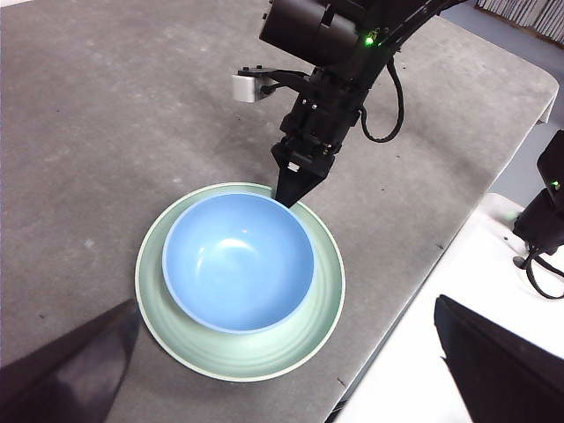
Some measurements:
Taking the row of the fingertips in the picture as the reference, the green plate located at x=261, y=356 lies below it.
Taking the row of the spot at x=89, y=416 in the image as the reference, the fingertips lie above it.
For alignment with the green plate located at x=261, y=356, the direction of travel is left.
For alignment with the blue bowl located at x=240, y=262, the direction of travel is left.
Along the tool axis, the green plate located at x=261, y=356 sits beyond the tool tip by 7.6 in.
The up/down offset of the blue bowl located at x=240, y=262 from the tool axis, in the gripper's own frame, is 5.2 in down.
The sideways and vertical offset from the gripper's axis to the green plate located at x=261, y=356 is 1.0 in left and 7.2 in down.
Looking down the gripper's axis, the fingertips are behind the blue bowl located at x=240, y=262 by 11.1 in.
